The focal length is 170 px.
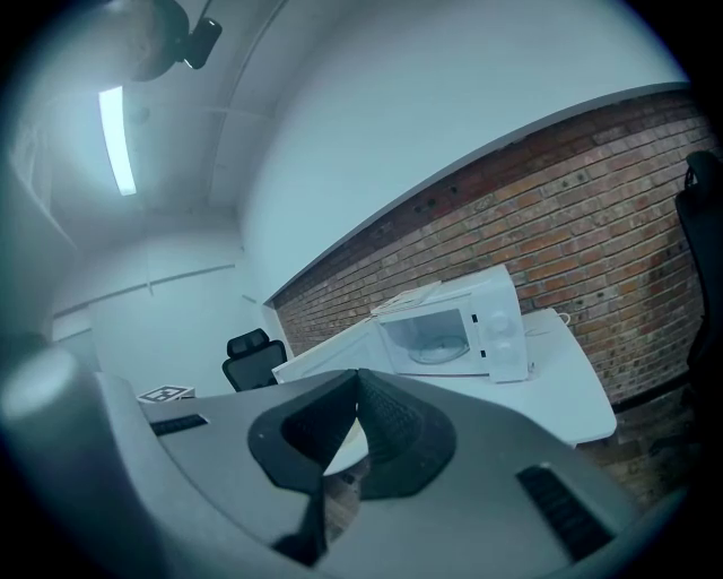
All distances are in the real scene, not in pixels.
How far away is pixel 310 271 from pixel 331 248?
51.6 centimetres

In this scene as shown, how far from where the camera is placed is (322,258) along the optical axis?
1249mm

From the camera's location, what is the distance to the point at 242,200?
201.2 centimetres

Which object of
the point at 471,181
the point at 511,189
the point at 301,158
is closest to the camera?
the point at 511,189

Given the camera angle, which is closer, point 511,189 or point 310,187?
point 511,189

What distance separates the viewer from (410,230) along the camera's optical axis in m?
0.85

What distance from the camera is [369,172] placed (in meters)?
0.76

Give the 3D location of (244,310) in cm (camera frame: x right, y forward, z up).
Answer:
(-169.6, 216.0, -34.2)

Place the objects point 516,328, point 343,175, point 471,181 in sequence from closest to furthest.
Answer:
point 516,328 < point 471,181 < point 343,175

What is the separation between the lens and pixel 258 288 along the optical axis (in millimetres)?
2246

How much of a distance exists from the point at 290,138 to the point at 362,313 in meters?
1.51

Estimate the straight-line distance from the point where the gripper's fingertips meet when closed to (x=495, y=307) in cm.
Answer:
36.4

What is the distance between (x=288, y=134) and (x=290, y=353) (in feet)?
8.69

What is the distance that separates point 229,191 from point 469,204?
2.93 meters

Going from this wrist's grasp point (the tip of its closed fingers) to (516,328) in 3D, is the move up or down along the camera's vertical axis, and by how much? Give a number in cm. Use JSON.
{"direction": "down", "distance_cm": 3.8}

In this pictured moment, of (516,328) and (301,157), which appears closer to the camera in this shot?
(516,328)

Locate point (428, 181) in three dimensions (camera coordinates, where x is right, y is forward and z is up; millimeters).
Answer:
(283, 645, 452)

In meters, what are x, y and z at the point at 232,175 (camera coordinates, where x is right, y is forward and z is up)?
(-1.732, 1.705, 1.466)

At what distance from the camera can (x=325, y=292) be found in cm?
144.4

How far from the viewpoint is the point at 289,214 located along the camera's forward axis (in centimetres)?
127.7

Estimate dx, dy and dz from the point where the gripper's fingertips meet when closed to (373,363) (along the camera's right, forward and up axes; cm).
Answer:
(4.3, 45.4, -21.2)

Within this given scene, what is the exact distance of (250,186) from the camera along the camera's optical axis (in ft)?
5.66

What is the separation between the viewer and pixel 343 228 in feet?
3.13

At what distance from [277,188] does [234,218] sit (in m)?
1.63

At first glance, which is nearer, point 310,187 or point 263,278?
point 310,187

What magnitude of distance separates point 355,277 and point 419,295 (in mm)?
697

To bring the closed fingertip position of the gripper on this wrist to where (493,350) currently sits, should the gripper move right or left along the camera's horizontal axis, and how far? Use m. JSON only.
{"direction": "right", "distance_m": 0.321}
